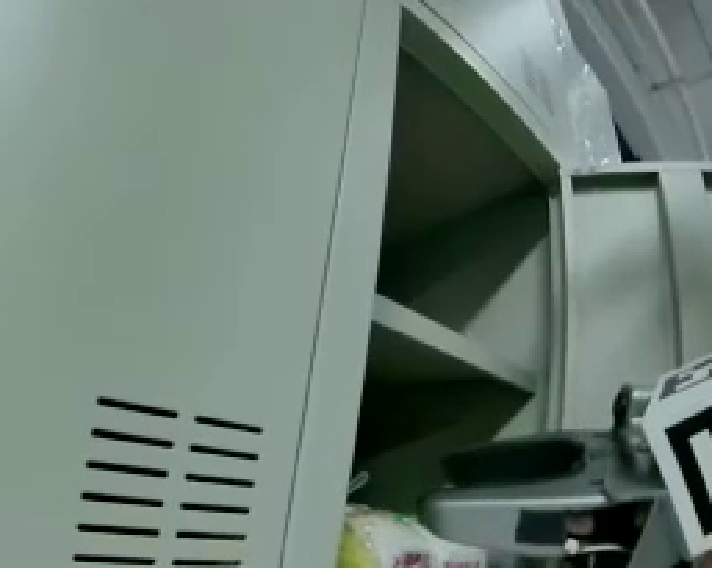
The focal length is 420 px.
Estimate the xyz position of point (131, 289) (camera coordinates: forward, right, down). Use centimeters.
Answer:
(13.9, -7.9, -0.1)

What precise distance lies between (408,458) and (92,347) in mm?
473

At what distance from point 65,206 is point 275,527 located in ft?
0.489

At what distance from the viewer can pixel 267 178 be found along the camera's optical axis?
0.191 metres

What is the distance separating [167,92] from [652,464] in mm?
269

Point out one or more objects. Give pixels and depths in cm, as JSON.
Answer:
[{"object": "bag", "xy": [408, 558], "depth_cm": 23.0}]

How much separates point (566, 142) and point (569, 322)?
8.96 inches

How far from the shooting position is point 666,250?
37.5 cm

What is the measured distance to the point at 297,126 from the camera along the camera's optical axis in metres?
0.212

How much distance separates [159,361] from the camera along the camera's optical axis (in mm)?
138

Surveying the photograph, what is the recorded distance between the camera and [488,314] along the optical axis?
0.513 metres

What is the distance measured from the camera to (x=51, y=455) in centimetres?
10.4

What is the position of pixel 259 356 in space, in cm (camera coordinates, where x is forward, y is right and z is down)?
(16.5, -3.9, 2.8)

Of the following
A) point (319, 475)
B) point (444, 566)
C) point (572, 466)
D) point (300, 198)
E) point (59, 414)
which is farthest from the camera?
point (444, 566)

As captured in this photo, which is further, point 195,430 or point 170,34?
point 170,34

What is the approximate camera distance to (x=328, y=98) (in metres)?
0.232

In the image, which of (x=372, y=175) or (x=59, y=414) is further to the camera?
(x=372, y=175)

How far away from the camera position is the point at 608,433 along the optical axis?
22.3 centimetres
